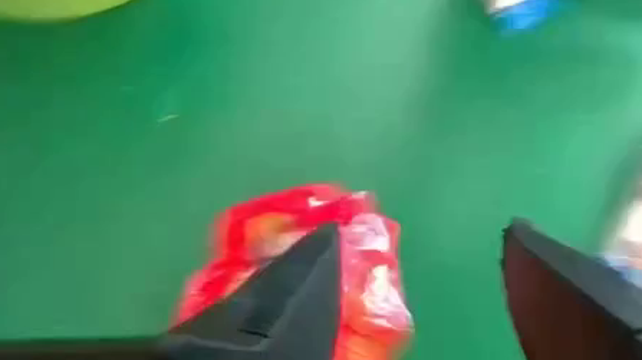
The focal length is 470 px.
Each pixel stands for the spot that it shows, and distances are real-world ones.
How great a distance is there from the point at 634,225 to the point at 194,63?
0.609ft

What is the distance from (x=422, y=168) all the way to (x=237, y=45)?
9.2 centimetres

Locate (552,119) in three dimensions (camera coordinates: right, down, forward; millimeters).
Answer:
(103, -27, 193)

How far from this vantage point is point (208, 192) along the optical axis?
17.0cm

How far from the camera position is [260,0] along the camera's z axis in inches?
8.13

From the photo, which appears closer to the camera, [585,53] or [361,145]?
[361,145]

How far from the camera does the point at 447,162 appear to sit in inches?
7.11

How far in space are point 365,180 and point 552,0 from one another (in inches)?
5.76

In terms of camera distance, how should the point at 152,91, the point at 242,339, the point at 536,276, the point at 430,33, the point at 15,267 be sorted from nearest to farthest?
the point at 242,339, the point at 536,276, the point at 15,267, the point at 152,91, the point at 430,33

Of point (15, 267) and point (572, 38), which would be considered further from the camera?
point (572, 38)

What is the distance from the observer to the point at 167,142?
17.6 centimetres

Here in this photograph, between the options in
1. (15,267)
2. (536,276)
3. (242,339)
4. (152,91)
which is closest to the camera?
(242,339)

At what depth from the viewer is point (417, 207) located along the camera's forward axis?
172mm

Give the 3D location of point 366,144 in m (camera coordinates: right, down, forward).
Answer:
(0.019, -0.014, 0.182)

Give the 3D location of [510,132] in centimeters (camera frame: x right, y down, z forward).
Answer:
(8.1, -2.0, 18.8)

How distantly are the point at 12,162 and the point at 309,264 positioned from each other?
0.136 metres

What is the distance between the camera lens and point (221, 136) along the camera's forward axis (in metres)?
0.179

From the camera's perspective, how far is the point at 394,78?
19.5cm

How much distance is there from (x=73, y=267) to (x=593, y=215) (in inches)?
7.42

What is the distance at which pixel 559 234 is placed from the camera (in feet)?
0.562

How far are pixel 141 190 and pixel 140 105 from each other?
3.4 cm

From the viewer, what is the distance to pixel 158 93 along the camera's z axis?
0.184 m

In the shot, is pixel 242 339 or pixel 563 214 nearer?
pixel 242 339
